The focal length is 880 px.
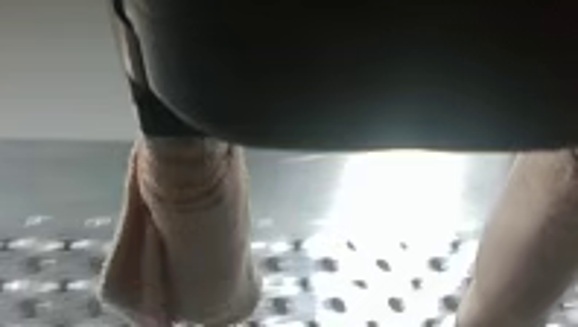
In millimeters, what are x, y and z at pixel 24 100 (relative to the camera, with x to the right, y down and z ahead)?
(-495, -116, 1702)

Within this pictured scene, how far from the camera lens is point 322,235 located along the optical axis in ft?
1.071

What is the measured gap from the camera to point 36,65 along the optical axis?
179.8 centimetres

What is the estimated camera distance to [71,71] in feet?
5.905

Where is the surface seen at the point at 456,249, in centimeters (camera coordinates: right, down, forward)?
(6.3, 3.2, 32.7)

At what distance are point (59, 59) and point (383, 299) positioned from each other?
1.624m

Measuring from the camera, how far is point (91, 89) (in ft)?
5.766

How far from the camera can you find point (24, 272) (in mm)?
295

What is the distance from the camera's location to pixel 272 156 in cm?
36.0

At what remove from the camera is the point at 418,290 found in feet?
1.008

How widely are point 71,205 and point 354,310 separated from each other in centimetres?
11.0

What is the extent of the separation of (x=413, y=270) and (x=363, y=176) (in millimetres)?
56

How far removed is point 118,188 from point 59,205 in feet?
0.075

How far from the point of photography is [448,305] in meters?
0.302

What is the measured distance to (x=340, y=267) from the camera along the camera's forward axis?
1.026ft

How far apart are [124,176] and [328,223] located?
0.080 m

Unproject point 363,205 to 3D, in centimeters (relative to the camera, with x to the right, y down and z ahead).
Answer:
(2.9, 1.6, 34.3)
